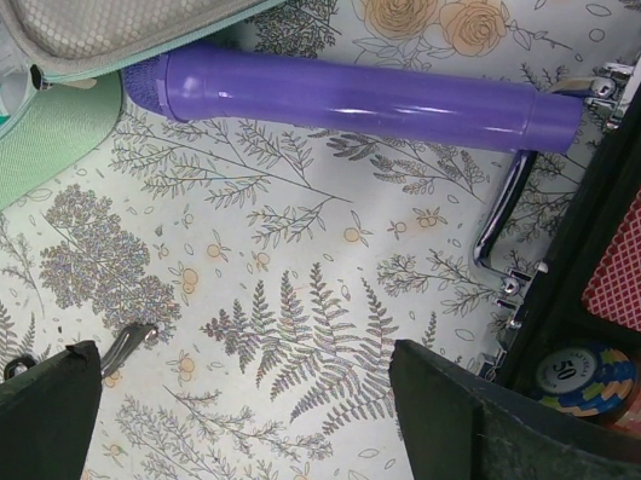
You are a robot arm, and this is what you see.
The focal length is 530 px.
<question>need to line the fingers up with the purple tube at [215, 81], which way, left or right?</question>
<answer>Left</answer>
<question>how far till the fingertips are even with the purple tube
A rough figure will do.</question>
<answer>18 cm</answer>
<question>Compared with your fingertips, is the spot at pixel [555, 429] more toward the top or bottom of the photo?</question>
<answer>Bottom</answer>
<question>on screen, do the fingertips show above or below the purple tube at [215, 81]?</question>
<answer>Below</answer>
